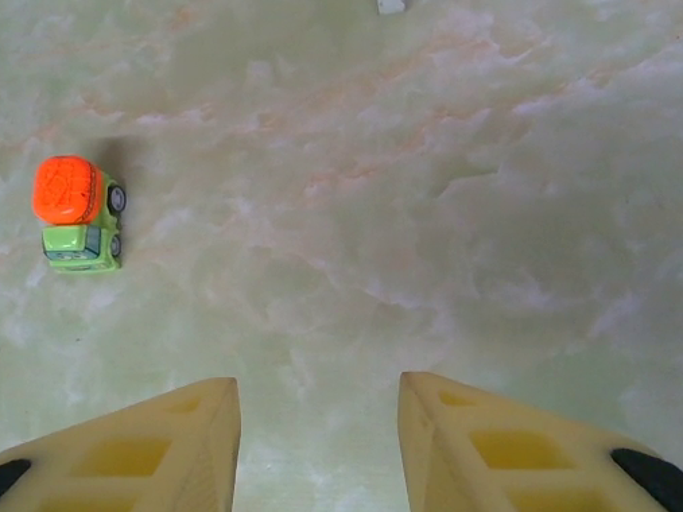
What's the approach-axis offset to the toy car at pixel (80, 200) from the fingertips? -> 13.0 cm
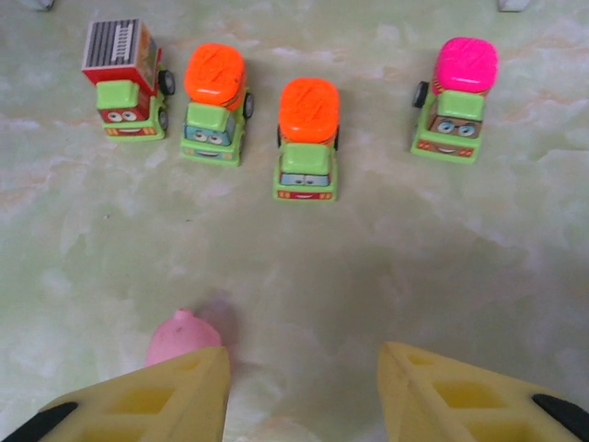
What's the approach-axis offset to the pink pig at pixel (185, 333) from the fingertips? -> 3.9 cm
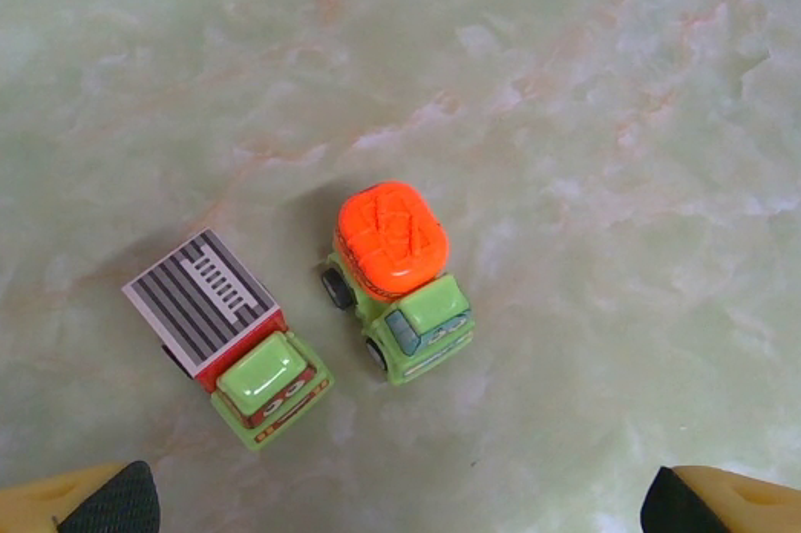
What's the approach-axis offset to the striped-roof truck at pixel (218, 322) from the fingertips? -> 4.8 cm
